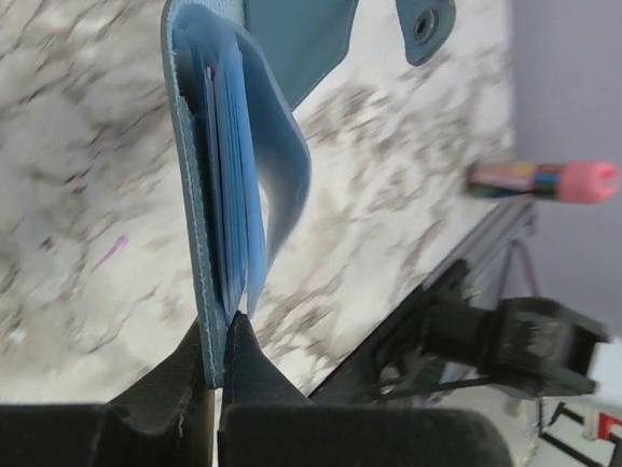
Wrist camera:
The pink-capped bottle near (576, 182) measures 3.5 centimetres across.
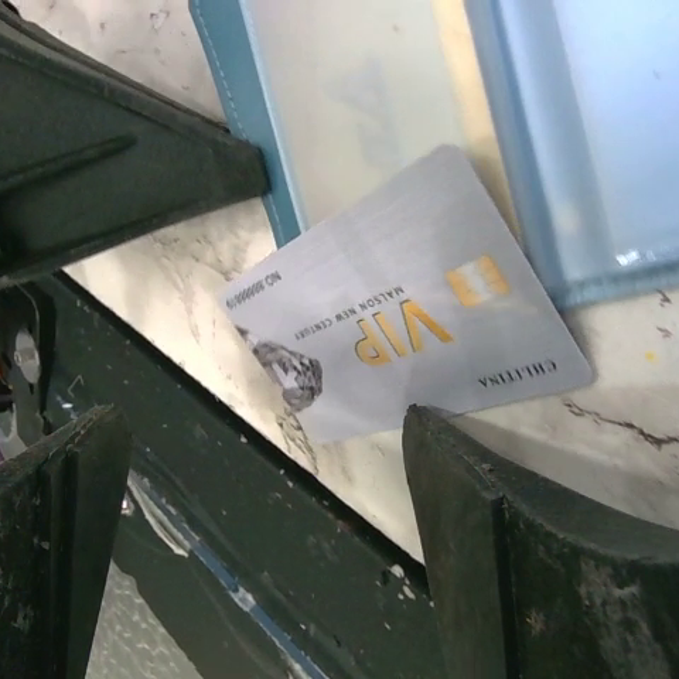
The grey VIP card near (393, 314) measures 5.4 centimetres across.
